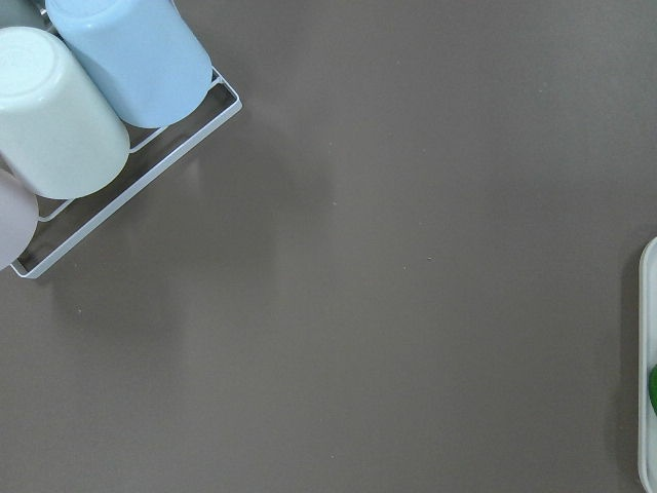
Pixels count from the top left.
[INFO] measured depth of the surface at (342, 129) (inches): 16
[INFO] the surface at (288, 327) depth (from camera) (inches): 15
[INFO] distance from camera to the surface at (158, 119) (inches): 12
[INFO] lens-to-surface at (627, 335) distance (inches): 15
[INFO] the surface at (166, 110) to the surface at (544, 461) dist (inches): 15
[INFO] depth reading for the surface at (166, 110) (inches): 12
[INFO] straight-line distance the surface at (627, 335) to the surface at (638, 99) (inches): 8
